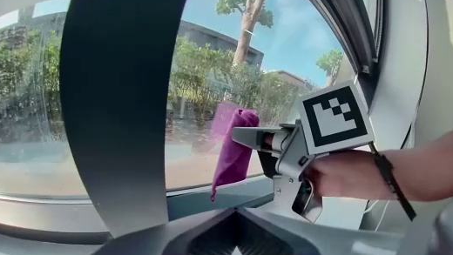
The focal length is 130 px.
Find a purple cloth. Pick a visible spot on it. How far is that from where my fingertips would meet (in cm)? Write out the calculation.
Where the fingertips would meet: at (241, 201), depth: about 11.0 cm
Purple cloth: at (231, 170), depth: about 22.3 cm
Forward = object depth - fingertip depth = 22.3 - 11.0 = 11.3 cm
Right of the fingertips: about -1.1 cm
Down from the fingertips: about -0.4 cm
Straight-line distance = sqrt(forward^2 + right^2 + down^2) = sqrt(11.3^2 + (-1.1)^2 + (-0.4)^2) = 11.4 cm
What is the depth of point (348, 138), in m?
0.09
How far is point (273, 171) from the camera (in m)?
0.20
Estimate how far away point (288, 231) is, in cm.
6.5
